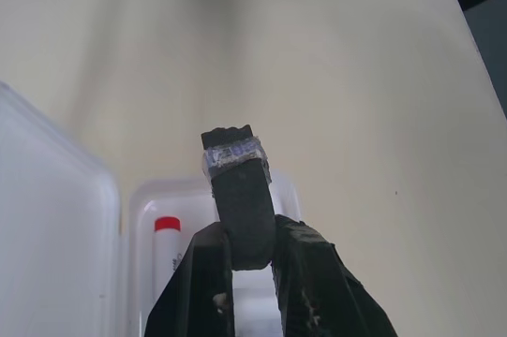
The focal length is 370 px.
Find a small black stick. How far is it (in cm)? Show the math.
Position in the image: (237, 194)
Opposite edges: (226, 129), (265, 266)
Span in the image = sqrt((265 - 226)^2 + (266 - 129)^2) = 142 px
Real span ≈ 3.5 cm
Depth = focal length * real span / span in the image = 370 * 3.5 / 142 = 9.1 cm
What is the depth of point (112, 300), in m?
0.19
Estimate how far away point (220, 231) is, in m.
0.09
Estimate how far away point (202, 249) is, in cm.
8.3
